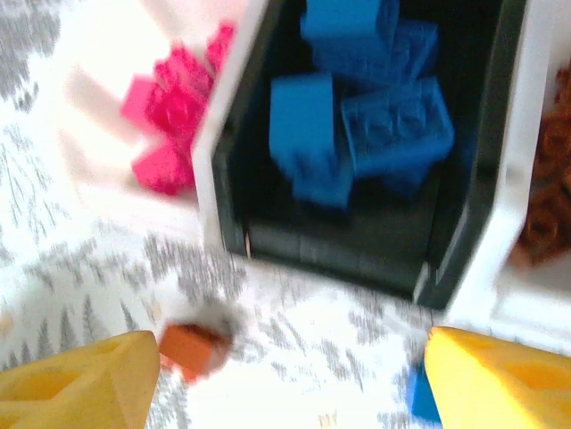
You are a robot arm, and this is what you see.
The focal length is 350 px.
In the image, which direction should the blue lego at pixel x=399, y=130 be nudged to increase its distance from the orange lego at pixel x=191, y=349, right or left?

Right

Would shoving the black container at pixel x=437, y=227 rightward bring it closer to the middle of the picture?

No

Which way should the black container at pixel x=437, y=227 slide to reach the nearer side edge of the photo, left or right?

Right

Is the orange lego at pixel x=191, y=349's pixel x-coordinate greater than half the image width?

No

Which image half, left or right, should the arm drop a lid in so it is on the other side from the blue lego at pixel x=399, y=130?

Left

